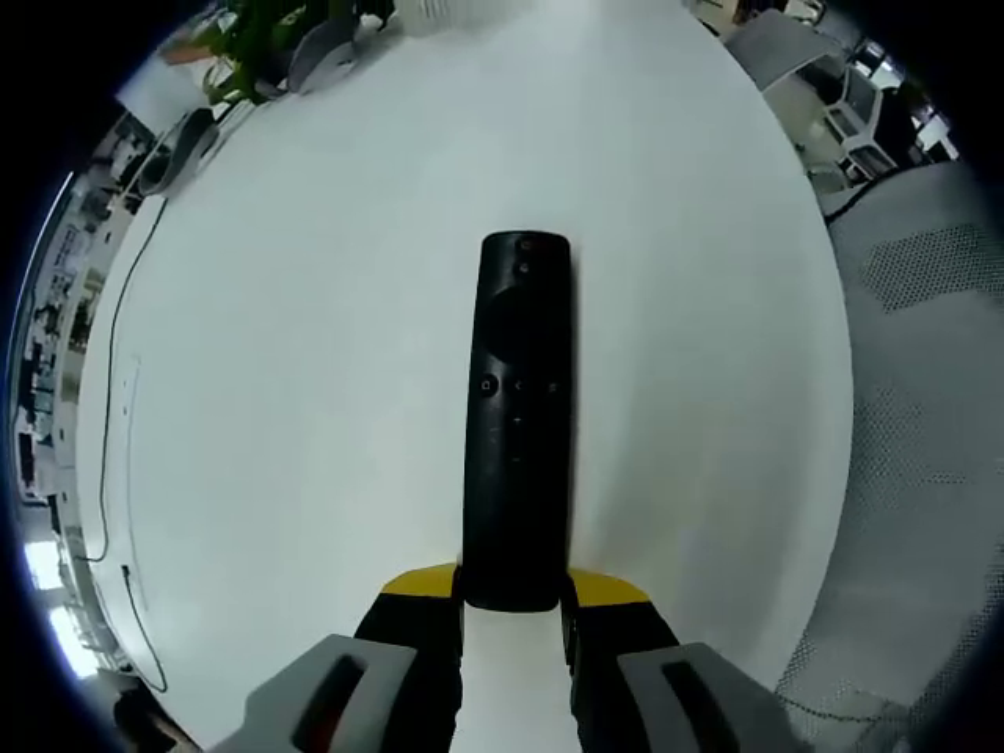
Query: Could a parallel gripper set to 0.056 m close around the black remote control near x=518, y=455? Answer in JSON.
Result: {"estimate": true}
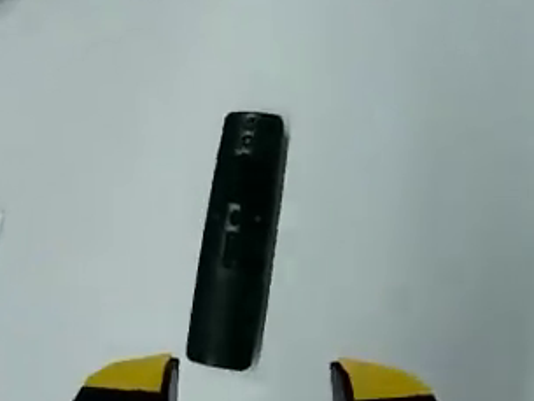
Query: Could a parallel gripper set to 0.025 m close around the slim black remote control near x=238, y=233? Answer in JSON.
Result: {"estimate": false}
